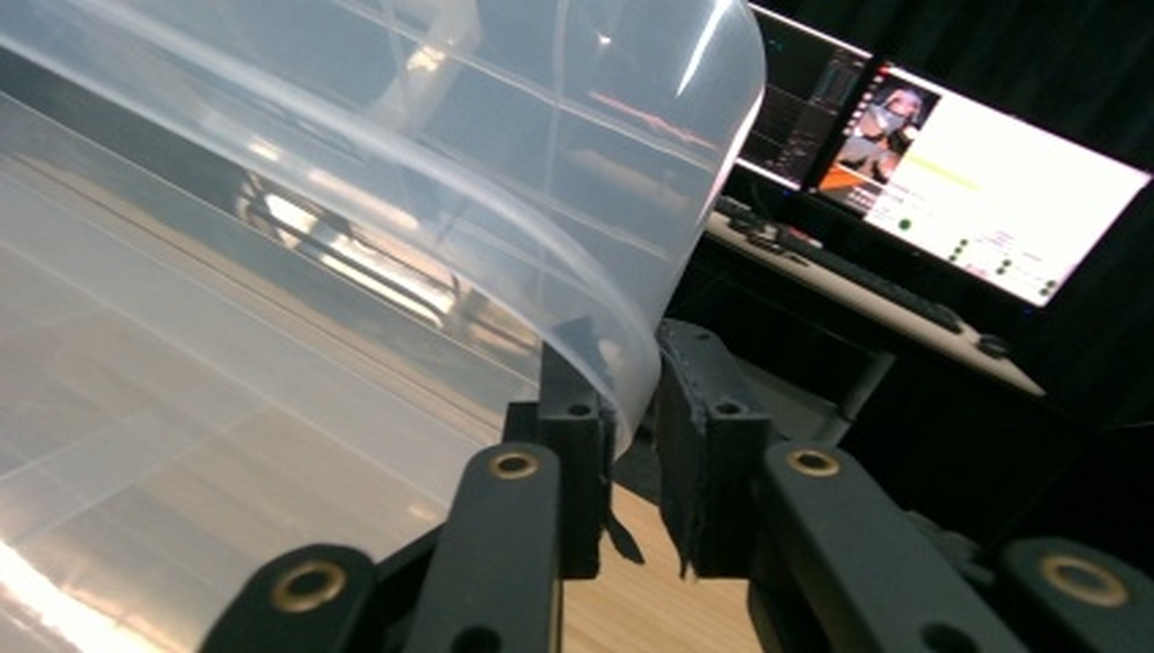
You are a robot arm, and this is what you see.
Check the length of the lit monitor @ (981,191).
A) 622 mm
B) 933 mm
A) 622 mm
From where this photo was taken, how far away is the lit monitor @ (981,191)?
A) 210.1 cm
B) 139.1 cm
B) 139.1 cm
